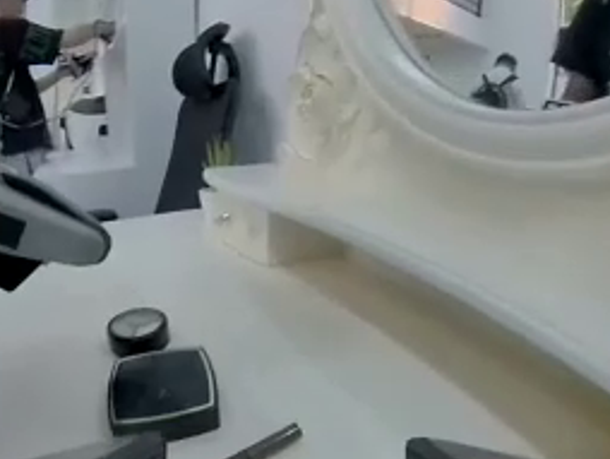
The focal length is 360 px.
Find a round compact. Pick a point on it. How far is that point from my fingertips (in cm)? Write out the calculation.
Where the fingertips would meet: at (268, 434), depth ≈ 10.7 cm
Round compact: at (140, 330), depth ≈ 26.8 cm
Ahead = object depth − fingertip depth = 26.8 − 10.7 = 16.1 cm
Right of the fingertips ≈ -11.0 cm
Down from the fingertips ≈ -0.1 cm
Total distance = √(ahead² + right² + down²) = √(16.1² + (-11.0)² + (-0.1)²) = 19.5 cm
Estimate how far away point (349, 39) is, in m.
0.36
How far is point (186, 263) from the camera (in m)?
0.43
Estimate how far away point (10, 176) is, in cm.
21.2
